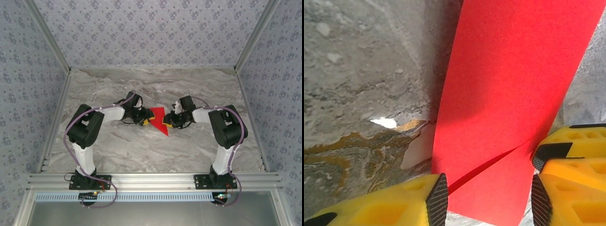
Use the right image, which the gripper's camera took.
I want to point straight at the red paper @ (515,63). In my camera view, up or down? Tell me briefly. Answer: Up from the camera's view.
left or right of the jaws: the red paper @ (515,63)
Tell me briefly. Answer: Right, judging by the image.
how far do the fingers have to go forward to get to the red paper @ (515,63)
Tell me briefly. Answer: Approximately 3.1cm.
